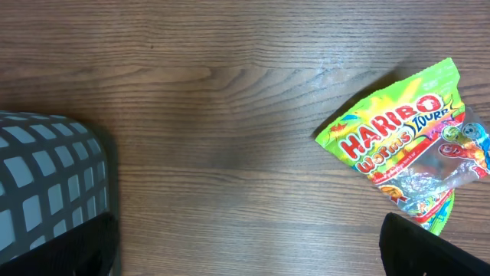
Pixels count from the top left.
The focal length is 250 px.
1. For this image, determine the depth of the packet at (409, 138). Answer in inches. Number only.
10.3
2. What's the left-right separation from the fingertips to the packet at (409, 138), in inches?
right by 6.9
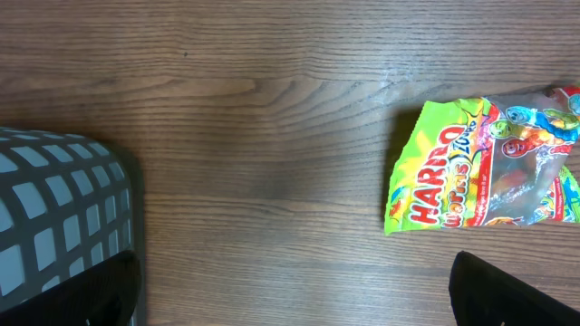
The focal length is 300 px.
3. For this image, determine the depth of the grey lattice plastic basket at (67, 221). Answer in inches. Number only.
7.7
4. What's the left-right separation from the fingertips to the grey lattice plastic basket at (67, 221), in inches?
left by 5.9
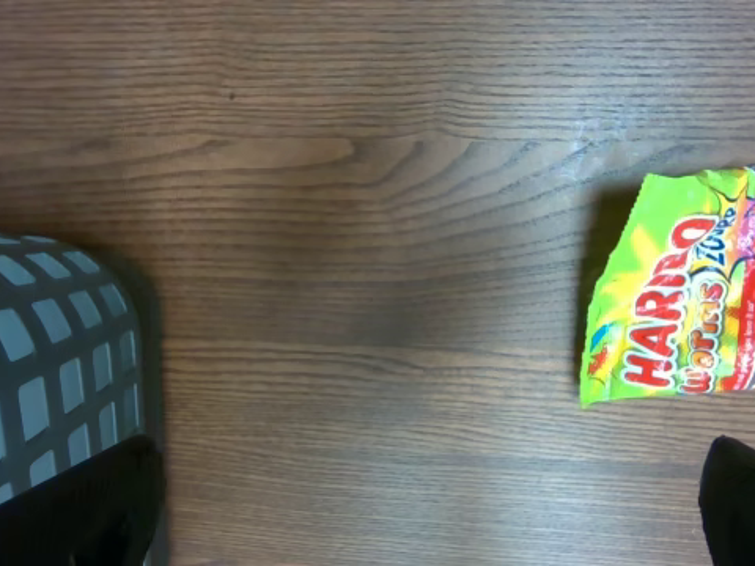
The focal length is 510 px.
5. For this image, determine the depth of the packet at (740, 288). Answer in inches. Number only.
10.4
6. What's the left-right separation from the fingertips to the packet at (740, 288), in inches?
right by 6.5
